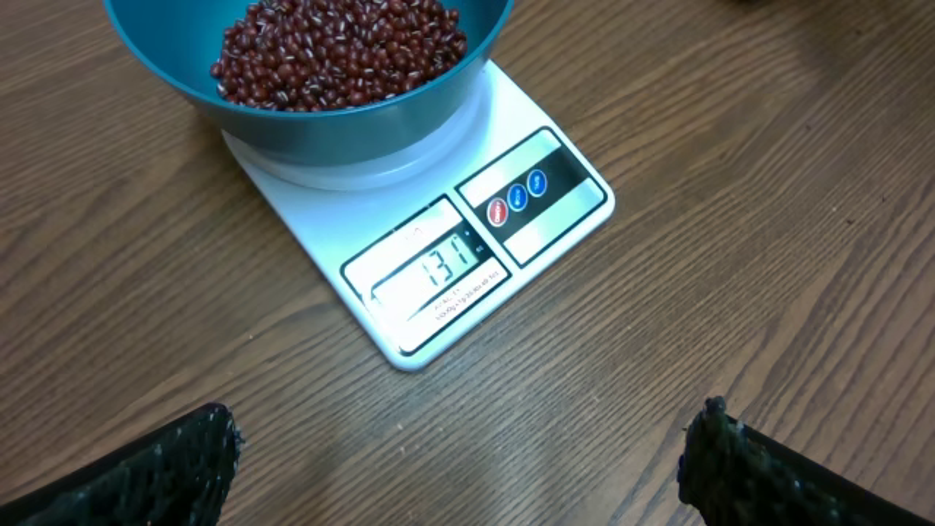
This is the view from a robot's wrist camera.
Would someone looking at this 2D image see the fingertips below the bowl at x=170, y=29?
Yes.

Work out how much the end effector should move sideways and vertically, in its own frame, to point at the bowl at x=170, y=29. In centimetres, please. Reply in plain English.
Shift 13.3 centimetres left and 7.4 centimetres up.

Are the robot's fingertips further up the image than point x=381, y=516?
Yes.

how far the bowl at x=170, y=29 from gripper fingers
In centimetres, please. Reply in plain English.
It's 22.2 centimetres.

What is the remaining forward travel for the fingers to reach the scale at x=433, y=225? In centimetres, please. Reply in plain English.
15.6 centimetres along the approach axis.

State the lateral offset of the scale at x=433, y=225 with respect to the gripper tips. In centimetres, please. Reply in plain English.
Something like 1.8 centimetres left.

